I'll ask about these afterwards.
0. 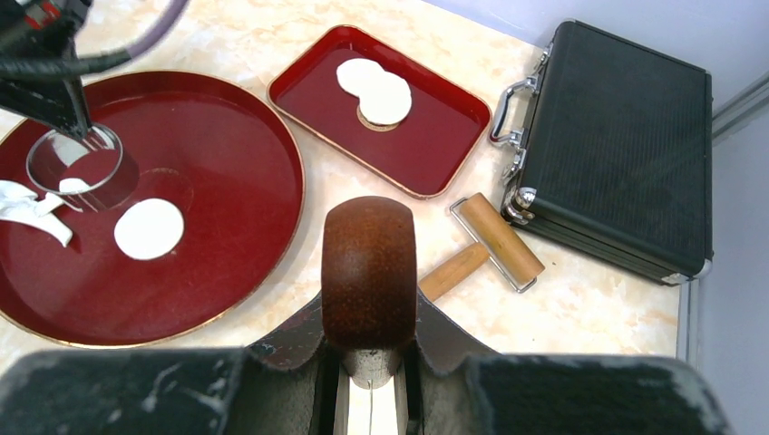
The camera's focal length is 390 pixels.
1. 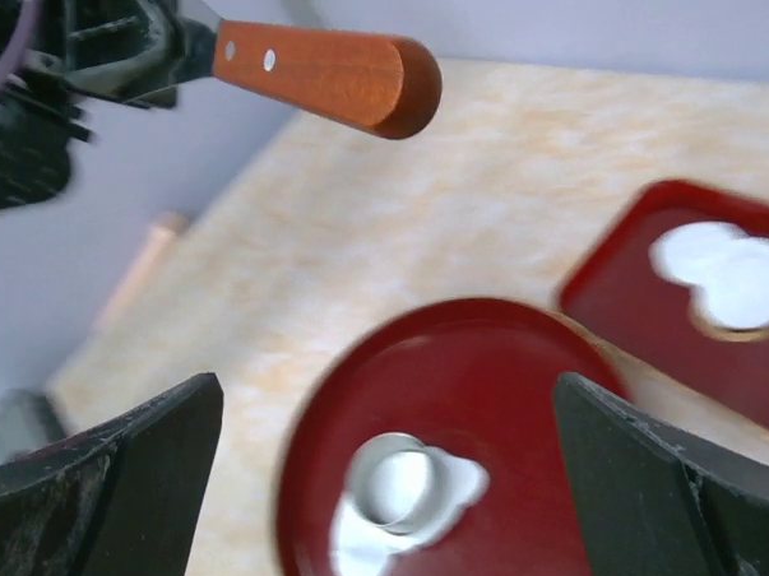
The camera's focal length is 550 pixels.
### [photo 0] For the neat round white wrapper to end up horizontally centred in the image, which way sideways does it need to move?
Right.

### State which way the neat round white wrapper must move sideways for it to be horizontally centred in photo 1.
Left.

